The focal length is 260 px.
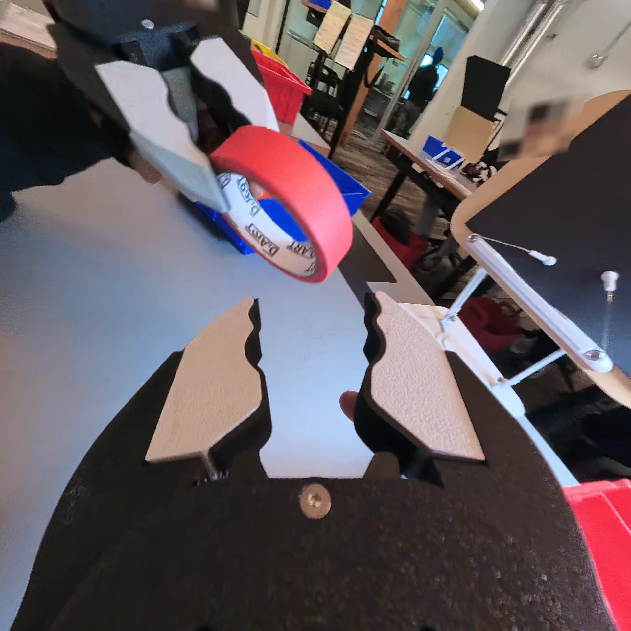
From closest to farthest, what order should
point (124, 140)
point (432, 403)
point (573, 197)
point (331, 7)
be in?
1. point (432, 403)
2. point (124, 140)
3. point (573, 197)
4. point (331, 7)

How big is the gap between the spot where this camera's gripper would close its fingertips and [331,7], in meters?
3.424

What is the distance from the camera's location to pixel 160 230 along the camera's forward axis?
371 millimetres

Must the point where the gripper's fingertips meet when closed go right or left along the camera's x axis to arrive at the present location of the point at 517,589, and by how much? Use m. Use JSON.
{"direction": "right", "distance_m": 0.031}

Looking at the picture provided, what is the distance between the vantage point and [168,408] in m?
0.072

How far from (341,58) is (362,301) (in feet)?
9.056

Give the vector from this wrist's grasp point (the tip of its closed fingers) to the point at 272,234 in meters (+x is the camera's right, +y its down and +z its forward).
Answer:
(-0.029, -0.047, 0.039)

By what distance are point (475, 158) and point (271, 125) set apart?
6.870 feet

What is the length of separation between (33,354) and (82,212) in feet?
0.697

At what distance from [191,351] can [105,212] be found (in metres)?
0.383

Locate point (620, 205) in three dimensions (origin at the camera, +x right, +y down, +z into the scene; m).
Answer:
(0.332, -0.120, 0.288)

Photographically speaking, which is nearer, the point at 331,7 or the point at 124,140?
the point at 124,140

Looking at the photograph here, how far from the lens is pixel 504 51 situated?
388.5 centimetres

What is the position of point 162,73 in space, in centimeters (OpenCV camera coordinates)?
(-9.2, -14.6, 16.0)

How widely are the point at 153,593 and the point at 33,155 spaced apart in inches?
13.25

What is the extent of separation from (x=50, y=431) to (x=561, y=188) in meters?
0.569

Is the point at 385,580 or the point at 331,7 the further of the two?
the point at 331,7

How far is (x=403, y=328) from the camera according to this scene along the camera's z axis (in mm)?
101

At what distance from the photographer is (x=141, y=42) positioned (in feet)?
0.468

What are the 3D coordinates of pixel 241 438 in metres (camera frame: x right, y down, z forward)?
(-0.019, 0.031, 0.067)

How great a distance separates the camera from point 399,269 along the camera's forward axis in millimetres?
585

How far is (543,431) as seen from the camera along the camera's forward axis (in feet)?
5.112

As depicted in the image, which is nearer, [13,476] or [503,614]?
[503,614]

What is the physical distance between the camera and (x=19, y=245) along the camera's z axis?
275 mm

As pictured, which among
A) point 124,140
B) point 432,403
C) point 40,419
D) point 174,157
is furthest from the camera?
point 40,419

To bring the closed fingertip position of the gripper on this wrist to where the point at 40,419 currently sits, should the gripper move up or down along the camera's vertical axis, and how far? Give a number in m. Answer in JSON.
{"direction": "down", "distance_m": 0.085}

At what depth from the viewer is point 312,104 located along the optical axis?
315.7 cm
